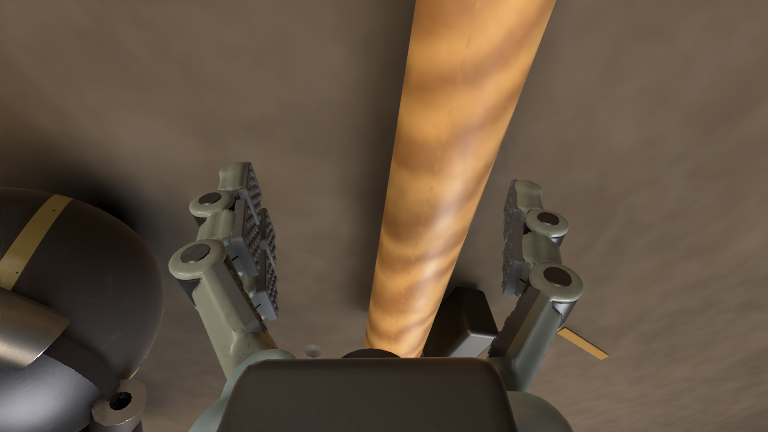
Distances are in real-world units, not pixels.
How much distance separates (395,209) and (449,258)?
2.32 inches

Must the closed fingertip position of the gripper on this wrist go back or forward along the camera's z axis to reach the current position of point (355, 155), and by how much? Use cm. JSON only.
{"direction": "forward", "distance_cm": 9.6}

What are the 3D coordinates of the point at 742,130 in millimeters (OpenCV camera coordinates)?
(304, -72, 250)

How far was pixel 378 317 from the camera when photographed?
0.285 metres

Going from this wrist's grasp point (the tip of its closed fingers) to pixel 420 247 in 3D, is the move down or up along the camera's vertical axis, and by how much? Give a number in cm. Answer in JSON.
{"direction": "down", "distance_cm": 3.2}

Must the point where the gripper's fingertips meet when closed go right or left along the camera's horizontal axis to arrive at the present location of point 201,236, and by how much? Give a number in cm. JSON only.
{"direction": "left", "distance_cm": 6.1}

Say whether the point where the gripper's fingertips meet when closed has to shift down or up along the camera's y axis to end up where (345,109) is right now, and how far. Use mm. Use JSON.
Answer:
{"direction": "up", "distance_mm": 70}

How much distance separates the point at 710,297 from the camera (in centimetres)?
39.8

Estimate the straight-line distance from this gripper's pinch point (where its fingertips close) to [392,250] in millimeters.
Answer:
93

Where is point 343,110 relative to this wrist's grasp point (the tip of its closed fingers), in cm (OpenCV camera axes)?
(-3.0, -7.0, 7.4)

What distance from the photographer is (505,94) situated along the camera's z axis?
15.4 centimetres

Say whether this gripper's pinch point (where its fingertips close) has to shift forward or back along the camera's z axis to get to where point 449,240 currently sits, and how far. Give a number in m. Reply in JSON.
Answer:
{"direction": "forward", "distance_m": 0.067}

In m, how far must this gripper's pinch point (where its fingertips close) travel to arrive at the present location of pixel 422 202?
0.054

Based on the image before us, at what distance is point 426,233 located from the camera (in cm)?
20.7

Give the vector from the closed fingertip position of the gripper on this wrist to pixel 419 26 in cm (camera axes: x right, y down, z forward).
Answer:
(1.8, -8.8, 0.6)

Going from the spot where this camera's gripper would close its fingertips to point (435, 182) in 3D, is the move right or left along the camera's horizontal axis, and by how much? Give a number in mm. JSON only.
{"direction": "right", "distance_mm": 32}

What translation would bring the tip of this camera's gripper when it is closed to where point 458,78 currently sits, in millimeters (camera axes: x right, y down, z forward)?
(37, -60, 2)

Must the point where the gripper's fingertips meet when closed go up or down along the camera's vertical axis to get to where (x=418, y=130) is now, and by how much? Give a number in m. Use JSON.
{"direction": "up", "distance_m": 0.041}

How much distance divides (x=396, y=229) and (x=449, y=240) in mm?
39

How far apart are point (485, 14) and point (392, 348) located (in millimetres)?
281
